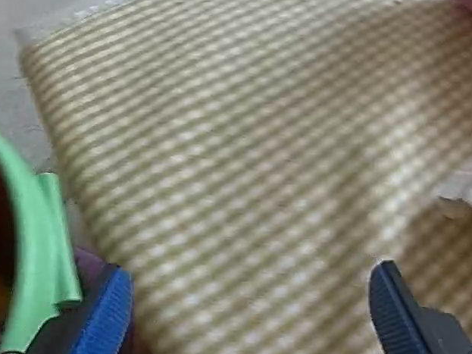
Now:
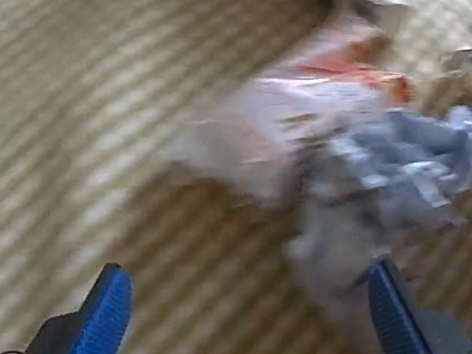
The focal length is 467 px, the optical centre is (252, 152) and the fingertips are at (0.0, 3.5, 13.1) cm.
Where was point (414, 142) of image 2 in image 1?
out of view
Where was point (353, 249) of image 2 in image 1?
out of view
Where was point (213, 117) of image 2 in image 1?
out of view
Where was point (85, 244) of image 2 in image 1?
[381, 255]
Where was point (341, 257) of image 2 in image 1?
out of view
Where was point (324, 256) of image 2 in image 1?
out of view
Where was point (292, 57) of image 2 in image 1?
out of view
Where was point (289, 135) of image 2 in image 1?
out of view
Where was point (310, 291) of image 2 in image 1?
out of view
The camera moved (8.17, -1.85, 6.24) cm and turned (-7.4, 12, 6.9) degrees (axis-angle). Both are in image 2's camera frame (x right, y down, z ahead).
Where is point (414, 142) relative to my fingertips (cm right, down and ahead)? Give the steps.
Same point in image 1: out of view, so can't triangulate
Depth by eye ≈ 14.3 cm
Right of the camera ≈ 5.2 cm
Down from the camera ≈ -0.3 cm
From the fingertips = (right, down, depth) - fingertips = (5.2, -0.3, 14.3) - (0.0, 3.5, 13.1) = (5.2, -3.8, 1.2) cm
If I closed now, would that point be between the fingertips? no
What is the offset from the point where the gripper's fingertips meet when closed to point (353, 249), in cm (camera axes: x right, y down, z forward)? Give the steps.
Same point in image 1: out of view, so can't triangulate
Depth by eye ≈ 13.9 cm
Right of the camera = (x - centre x) × depth / focal length = (353 - 252) × 13.9 / 467 = 3.0 cm
Down from the camera = (y - centre y) × depth / focal length = (249 - 152) × 13.9 / 467 = 2.9 cm
From the fingertips = (right, down, depth) - fingertips = (3.0, 2.9, 13.9) - (0.0, 3.5, 13.1) = (3.0, -0.6, 0.8) cm
If I closed now, would that point be between the fingertips? maybe
